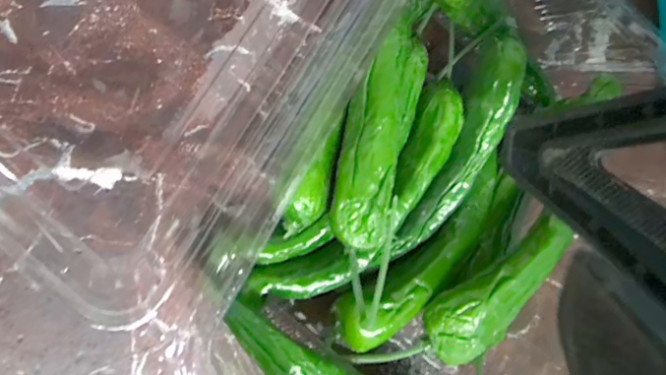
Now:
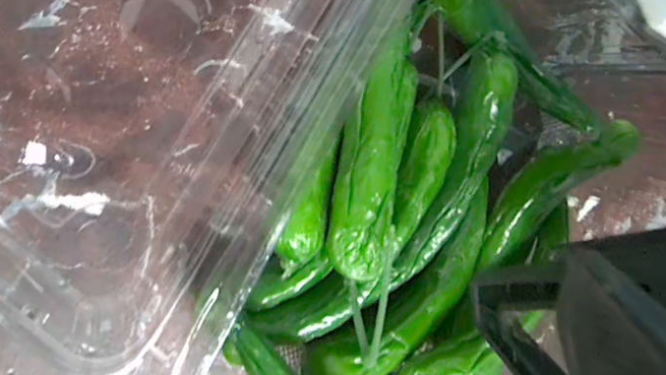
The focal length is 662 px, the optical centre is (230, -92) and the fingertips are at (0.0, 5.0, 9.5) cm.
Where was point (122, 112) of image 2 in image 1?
[136, 91]
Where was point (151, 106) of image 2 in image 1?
[164, 87]
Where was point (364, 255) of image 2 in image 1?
[366, 225]
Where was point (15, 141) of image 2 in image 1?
[32, 113]
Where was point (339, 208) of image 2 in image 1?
[343, 179]
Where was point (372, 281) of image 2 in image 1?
[373, 249]
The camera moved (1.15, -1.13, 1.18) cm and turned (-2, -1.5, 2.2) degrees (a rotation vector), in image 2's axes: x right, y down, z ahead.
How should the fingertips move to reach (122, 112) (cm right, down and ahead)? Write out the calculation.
Same point in image 1: (136, 91)
Lens distortion: small
Corrected for the turn = (136, 91) rotated by (2, 1.5, -2.2) degrees = (161, 69)
Disparity in y = 69 − 112 = -43 px
Pixels from centre = 69 − (-92) = 161 px
Depth = (focal length × move down − pixels from centre × move ahead) ÷ disparity = (662 × (-1.13) − 161 × 1.18) ÷ (-43) = (-748.06 − 189.98) ÷ (-43) = -938.04 ÷ (-43) = 21.8 cm
Right of the camera ≈ -3.6 cm
Down from the camera ≈ 6.3 cm
Offset = (right, down, depth) − fingertips = (-3.6, 6.3, 21.8) − (0.0, 5.0, 9.5) = (-3.6, 1.3, 12.3) cm
If I closed now, would that point be between the fingertips? no
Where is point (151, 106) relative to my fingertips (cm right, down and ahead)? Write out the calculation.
Same point in image 1: (164, 87)
Lens distortion: small
Corrected for the turn = (164, 87) rotated by (2, 1.5, -2.2) degrees = (188, 64)
Disparity in y = 64 − 106 = -42 px
Pixels from centre = 64 − (-92) = 156 px
Depth = (focal length × move down − pixels from centre × move ahead) ÷ disparity = (662 × (-1.13) − 156 × 1.18) ÷ (-42) = (-748.06 − 184.08) ÷ (-42) = -932.14 ÷ (-42) = 22.2 cm
Right of the camera ≈ -2.6 cm
Down from the camera ≈ 6.2 cm
Offset = (right, down, depth) − fingertips = (-2.6, 6.2, 22.2) − (0.0, 5.0, 9.5) = (-2.6, 1.2, 12.7) cm
If I closed now, would that point be between the fingertips? no
